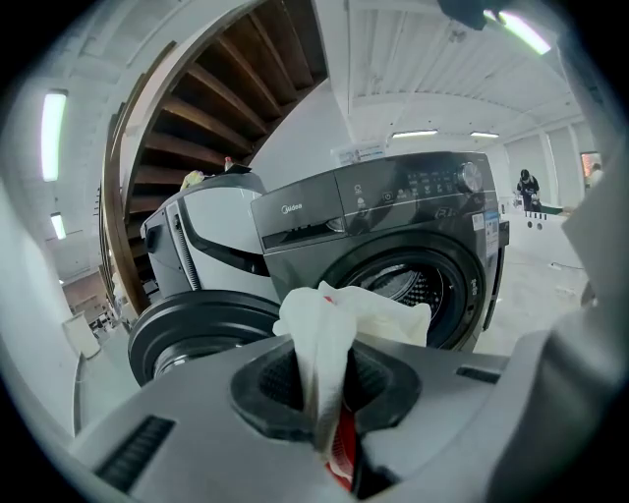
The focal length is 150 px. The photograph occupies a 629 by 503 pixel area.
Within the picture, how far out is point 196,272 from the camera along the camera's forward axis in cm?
48.8

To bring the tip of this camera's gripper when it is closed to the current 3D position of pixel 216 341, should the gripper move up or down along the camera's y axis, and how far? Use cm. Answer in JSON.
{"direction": "down", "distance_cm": 10.4}

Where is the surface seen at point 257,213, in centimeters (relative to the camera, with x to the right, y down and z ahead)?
(-13.5, -9.0, 32.3)

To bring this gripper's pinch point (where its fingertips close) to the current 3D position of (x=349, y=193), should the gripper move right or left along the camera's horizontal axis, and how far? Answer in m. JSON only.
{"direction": "right", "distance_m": 0.053}

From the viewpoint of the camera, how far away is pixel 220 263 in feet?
1.636

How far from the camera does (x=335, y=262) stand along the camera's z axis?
302 mm

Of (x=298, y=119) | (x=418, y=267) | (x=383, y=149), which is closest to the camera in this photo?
(x=418, y=267)

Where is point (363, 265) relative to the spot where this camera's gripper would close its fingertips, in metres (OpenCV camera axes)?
(0.089, -0.026, 0.189)

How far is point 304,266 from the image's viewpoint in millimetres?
320

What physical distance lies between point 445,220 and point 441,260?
0.088 metres

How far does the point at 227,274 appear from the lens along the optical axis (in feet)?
1.663

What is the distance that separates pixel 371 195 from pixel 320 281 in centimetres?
20.1

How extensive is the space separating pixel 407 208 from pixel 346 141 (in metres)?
1.745

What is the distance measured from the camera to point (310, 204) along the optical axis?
11.15 inches

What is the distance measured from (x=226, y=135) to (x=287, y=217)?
1.521m

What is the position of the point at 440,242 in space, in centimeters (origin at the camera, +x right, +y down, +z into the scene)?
(25.4, -2.1, 25.1)

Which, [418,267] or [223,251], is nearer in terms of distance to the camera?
[418,267]

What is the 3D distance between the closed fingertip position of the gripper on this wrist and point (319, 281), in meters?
0.210

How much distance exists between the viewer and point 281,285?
35.0 centimetres

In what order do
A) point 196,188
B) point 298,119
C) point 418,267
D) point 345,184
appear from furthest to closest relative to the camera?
point 298,119
point 196,188
point 418,267
point 345,184

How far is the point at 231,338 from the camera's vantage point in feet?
0.738

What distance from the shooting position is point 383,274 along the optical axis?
0.313m

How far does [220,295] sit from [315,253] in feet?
0.667

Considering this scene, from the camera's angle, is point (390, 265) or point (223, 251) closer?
point (390, 265)

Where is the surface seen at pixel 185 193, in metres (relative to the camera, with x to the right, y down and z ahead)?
(-0.527, -0.240, 0.457)

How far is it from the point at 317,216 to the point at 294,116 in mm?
1962
